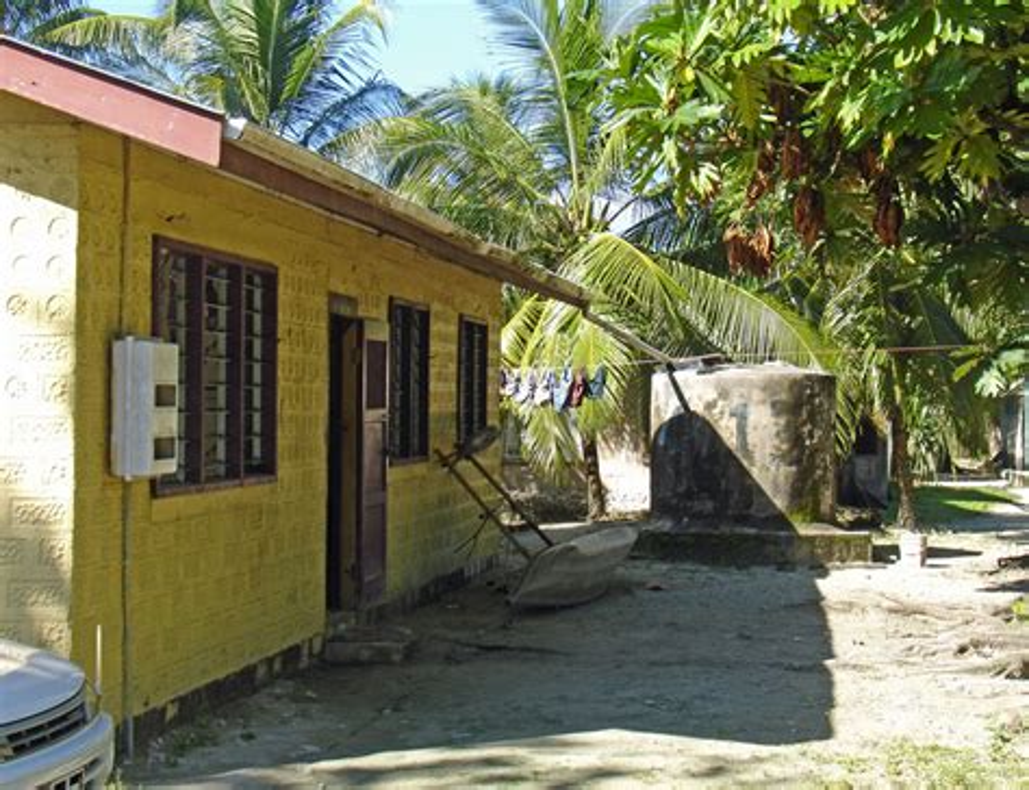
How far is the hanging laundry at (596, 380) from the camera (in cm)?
1585.2
